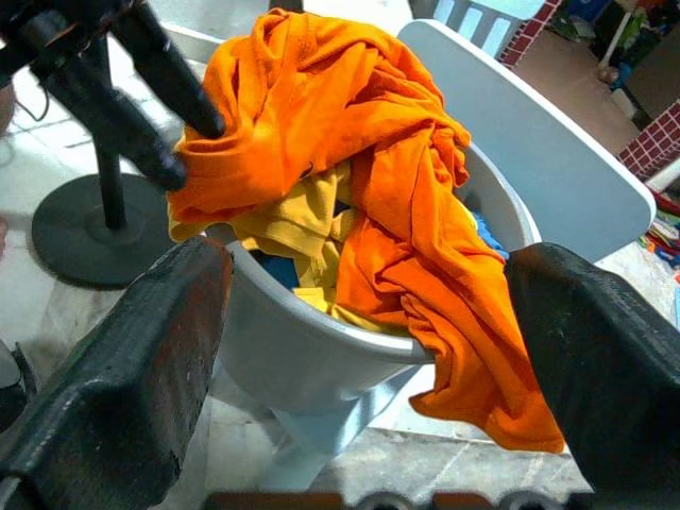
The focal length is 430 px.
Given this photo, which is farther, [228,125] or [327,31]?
[327,31]

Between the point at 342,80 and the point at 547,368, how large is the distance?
0.290 metres

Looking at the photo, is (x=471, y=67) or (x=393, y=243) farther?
(x=471, y=67)

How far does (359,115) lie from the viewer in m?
0.348

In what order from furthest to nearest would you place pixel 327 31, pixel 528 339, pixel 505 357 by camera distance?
pixel 327 31, pixel 505 357, pixel 528 339

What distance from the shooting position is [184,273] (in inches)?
3.05

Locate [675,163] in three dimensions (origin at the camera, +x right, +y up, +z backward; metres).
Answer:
(1.391, 0.364, -1.765)

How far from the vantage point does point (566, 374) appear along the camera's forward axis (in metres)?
0.080

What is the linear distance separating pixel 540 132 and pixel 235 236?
377mm

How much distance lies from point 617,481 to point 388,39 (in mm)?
371

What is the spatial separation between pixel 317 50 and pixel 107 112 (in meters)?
0.195

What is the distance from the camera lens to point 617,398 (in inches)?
2.63

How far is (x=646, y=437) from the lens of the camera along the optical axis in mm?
62

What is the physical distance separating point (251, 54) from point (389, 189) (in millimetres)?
146

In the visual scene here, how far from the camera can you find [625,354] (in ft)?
0.213

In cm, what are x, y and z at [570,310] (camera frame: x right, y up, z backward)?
(4.2, -1.1, -7.8)

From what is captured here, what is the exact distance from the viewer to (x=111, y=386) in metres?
0.057

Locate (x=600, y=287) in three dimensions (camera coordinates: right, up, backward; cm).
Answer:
(4.5, -0.6, -7.4)

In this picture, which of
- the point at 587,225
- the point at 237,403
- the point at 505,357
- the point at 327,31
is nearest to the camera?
the point at 505,357

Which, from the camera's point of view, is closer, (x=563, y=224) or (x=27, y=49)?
(x=27, y=49)

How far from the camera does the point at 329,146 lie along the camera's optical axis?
33.8cm

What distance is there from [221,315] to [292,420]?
20.21 inches

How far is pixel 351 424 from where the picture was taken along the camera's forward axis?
0.590 meters
